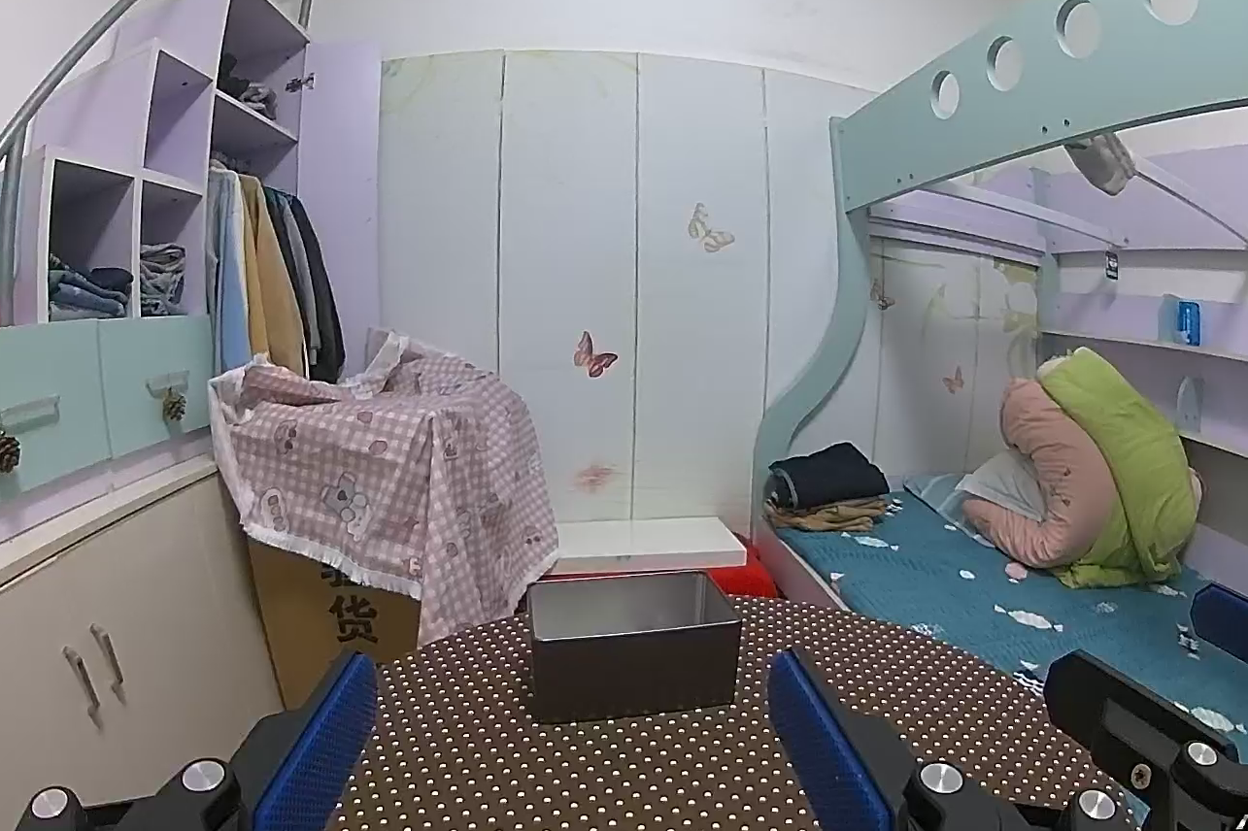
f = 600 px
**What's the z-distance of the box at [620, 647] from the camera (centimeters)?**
38.7 cm

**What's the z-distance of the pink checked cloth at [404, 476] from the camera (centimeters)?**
99.8 cm

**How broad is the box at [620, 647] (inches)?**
5.6 in

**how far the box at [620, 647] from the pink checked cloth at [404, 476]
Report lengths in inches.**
27.7 in

